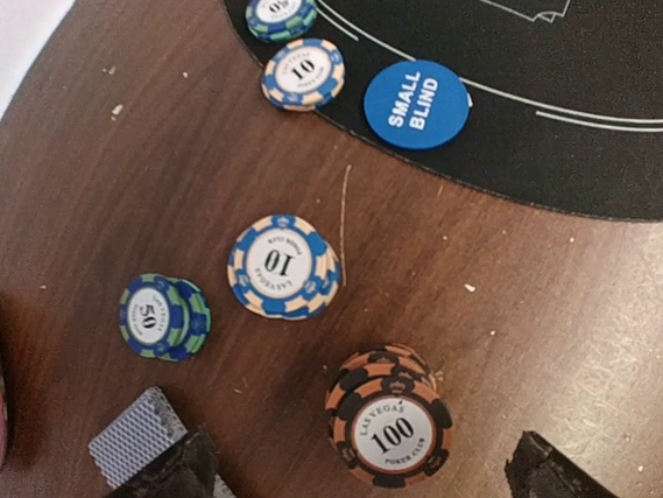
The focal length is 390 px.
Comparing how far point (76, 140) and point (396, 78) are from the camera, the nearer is point (396, 78).
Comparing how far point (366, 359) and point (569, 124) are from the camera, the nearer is point (366, 359).
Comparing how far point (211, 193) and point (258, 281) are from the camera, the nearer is point (258, 281).
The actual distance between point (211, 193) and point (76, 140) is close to 133 millimetres.
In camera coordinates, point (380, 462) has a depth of 117 millimetres.
